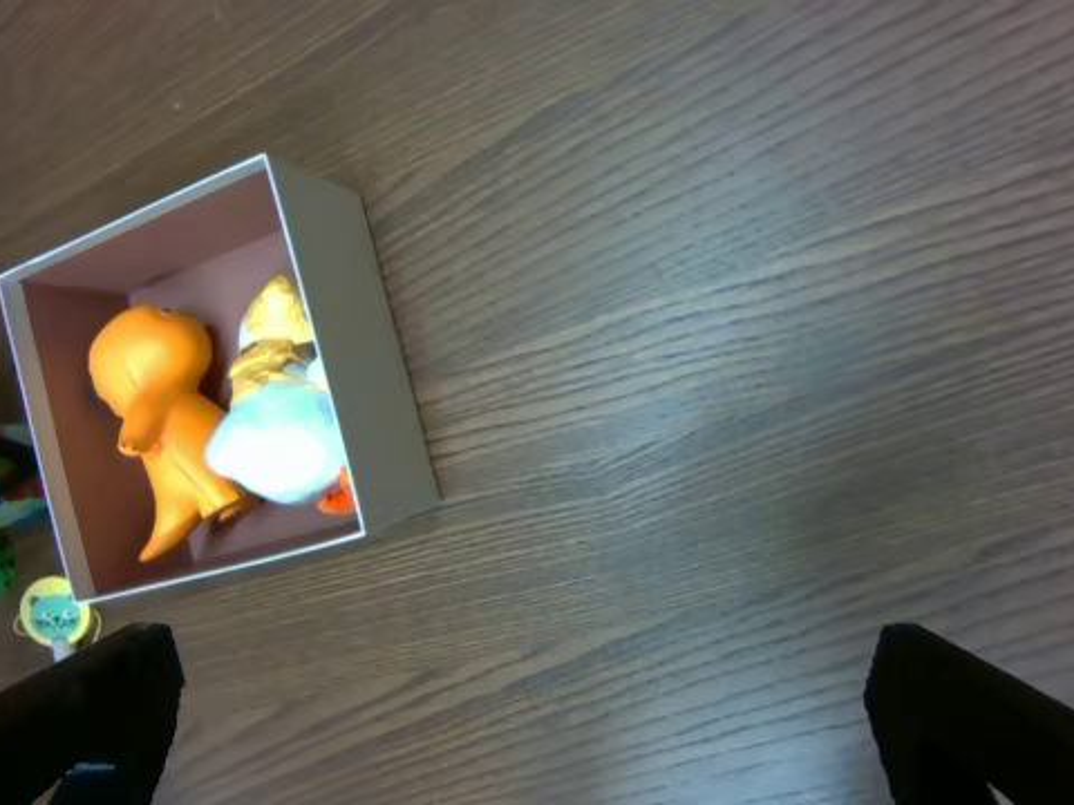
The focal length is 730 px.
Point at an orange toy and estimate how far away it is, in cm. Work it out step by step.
Pixel: (153, 343)
Edge pixels: (136, 306), (194, 524)
Size in pixels = √((194 − 136)² + (524 − 306)²) = 226 px
Actual size ≈ 13.3 cm
Distance = focal length × actual size / size in pixels = 730 × 13.3 / 226 = 43.0 cm
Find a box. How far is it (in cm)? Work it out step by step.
Pixel: (262, 231)
Edge pixels: (29, 421), (393, 324)
Size in pixels = √((393 − 29)² + (421 − 324)²) = 377 px
Actual size ≈ 21.1 cm
Distance = focal length × actual size / size in pixels = 730 × 21.1 / 377 = 40.9 cm
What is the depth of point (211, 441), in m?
0.38
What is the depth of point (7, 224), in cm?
52.5
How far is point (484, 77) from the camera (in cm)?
40.7
